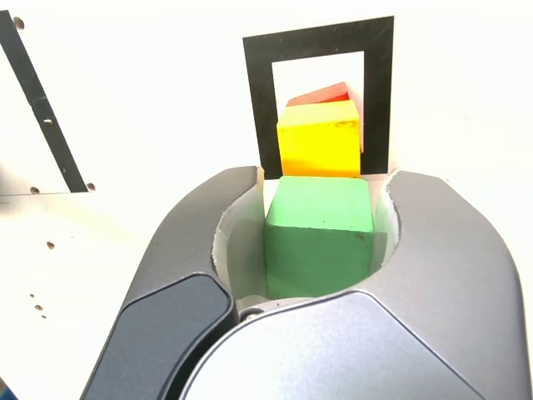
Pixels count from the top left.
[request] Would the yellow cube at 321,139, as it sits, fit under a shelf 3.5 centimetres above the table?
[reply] Nope.
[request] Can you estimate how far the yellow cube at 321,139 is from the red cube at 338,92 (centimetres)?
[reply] 5.5 centimetres.
